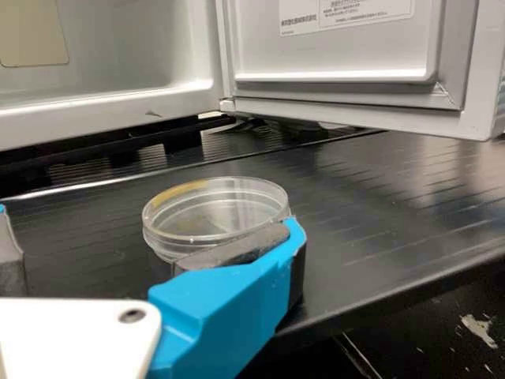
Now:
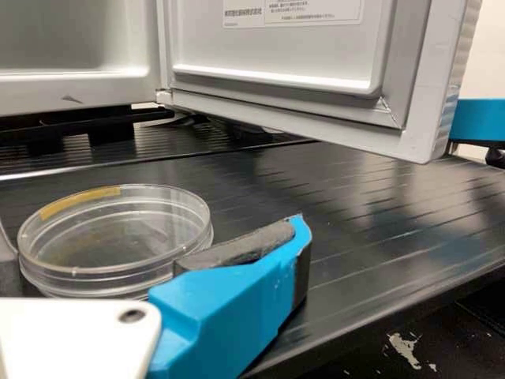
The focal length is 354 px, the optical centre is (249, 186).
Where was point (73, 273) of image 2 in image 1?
[187, 241]
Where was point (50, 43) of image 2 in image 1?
[123, 68]
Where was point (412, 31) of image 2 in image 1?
[462, 19]
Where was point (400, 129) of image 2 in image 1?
[458, 110]
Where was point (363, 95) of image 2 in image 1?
[419, 82]
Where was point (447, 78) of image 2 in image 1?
[501, 58]
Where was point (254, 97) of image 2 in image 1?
[312, 95]
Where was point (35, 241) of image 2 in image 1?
[149, 222]
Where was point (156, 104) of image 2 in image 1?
[220, 112]
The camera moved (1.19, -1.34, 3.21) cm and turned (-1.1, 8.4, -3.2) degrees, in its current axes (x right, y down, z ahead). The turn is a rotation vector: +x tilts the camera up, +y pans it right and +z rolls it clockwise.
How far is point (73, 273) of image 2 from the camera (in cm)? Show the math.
In image 1: (187, 241)
Lens distortion: small
With the camera's turn undone = (187, 241) rotated by (1.1, -8.4, 3.2) degrees = (129, 231)
Disparity in x = 129 - 73 = 56 px
Pixels from centre = 129 - 249 = -120 px
Depth = (focal length * move right - pixels from centre * move ahead) / disparity = (354 * 1.19 - (-120) * 3.21) / 56 = (421.26 - (-385.2)) / 56 = 806.46 / 56 = 14.4 cm
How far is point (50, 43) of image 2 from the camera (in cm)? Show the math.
In image 1: (123, 68)
Lens distortion: small
With the camera's turn undone = (123, 68) rotated by (1.1, -8.4, 3.2) degrees = (67, 43)
Disparity in x = 67 - 50 = 17 px
Pixels from centre = 67 - 249 = -182 px
Depth = (focal length * move right - pixels from centre * move ahead) / disparity = (354 * 1.19 - (-182) * 3.21) / 17 = (421.26 - (-584.22)) / 17 = 1005.48 / 17 = 59.1 cm
